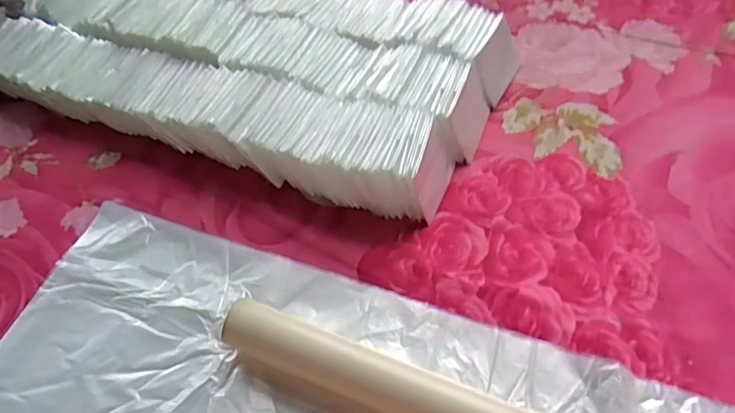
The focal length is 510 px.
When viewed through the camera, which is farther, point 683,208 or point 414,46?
point 414,46

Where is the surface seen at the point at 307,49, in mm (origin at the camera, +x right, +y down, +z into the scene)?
(-65, -166, 551)

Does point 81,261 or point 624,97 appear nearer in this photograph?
point 81,261

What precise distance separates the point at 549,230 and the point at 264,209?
26.2 centimetres

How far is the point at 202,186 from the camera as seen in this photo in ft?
1.648

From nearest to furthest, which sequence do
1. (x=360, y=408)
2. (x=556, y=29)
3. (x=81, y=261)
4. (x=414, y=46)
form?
1. (x=360, y=408)
2. (x=81, y=261)
3. (x=414, y=46)
4. (x=556, y=29)

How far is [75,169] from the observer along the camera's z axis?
19.94 inches

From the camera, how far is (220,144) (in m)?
0.495

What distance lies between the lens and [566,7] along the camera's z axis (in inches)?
25.80

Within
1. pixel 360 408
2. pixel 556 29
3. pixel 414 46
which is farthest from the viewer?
pixel 556 29

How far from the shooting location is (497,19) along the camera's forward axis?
1.853 feet

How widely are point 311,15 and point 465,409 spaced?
1.455 ft

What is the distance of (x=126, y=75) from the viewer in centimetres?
52.9

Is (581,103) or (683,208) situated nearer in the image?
(683,208)

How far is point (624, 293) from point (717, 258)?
0.089m

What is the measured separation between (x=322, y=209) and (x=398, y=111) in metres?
0.115

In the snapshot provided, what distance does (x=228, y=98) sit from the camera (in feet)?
1.662

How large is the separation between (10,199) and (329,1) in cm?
40.4

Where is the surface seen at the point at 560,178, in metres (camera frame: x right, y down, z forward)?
(0.184, -0.026, 0.505)

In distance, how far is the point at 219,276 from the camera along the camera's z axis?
17.22 inches

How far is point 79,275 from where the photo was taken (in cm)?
43.2

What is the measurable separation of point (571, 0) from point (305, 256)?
476 mm

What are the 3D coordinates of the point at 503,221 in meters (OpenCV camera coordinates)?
(0.123, 0.015, 0.474)
